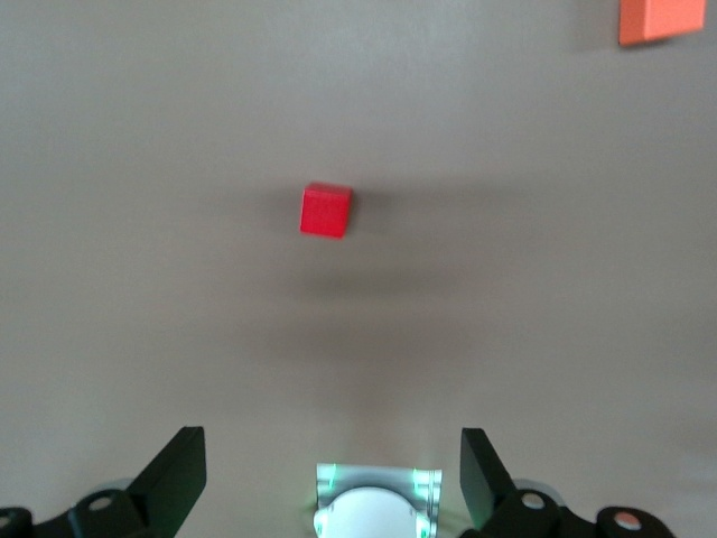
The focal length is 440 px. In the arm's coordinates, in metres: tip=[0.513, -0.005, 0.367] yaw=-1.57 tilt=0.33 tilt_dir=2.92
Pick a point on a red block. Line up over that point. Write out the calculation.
Red block: pixel (327, 202)
Going straight down, the gripper lands at: (375, 199)
Error right in the picture ≈ -0.048 m
Error up in the picture ≈ 0.010 m
Picture right, in the arm's axes = (cos(yaw), sin(yaw)) = (cos(-1.57), sin(-1.57)) = (0.001, -1.000)
Picture up, in the arm's axes = (-sin(yaw), cos(yaw)) = (1.000, 0.001)
Move = error right × picture right + error up × picture up = -0.048 × (0.001, -1.000) + 0.010 × (1.000, 0.001) = (0.010, 0.048) m
Target = tip + move = (0.513, -0.005) + (0.010, 0.048) = (0.523, 0.043) m
Length of the move = √(0.010² + 0.048²) = 0.049 m
Lined up before the move (within 0.02 m)? 0.049 ≥ 0.02, so no
